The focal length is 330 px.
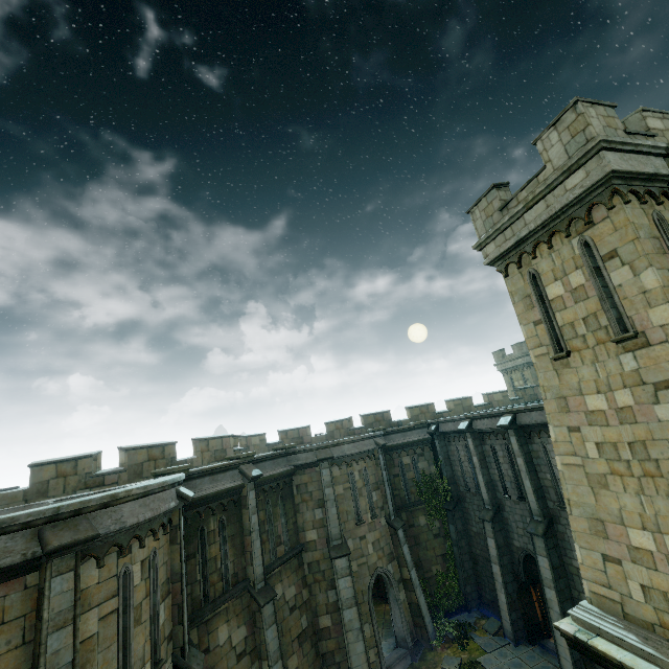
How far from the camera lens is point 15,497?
41.4 feet

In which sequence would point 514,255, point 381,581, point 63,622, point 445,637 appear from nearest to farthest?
point 63,622 → point 514,255 → point 445,637 → point 381,581

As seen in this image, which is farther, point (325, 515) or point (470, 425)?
point (470, 425)

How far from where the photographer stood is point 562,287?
862 centimetres

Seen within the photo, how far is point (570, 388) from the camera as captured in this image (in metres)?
8.62

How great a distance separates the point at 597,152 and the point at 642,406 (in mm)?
5545

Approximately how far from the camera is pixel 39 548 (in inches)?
249

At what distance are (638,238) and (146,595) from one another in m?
13.9

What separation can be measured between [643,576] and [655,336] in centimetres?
512

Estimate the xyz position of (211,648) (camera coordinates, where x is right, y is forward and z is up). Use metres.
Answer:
(-4.12, 11.21, -10.53)

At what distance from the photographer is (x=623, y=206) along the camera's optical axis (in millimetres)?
7227

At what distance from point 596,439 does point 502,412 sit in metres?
8.46

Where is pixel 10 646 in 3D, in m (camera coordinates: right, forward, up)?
(-5.68, 5.88, -5.48)

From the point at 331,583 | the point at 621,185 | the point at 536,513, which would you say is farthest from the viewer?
the point at 331,583

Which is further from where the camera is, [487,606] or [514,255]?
[487,606]

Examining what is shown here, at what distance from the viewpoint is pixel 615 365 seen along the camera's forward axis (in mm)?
7586

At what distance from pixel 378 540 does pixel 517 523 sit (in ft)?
22.7

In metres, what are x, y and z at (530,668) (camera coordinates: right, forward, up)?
(8.21, 14.01, -13.99)

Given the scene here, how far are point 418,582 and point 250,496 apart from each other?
36.0 feet

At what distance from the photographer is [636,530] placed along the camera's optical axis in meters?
7.23

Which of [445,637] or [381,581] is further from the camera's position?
[381,581]

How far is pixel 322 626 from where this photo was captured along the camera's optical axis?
50.1 ft

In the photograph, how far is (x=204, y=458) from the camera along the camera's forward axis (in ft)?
56.6
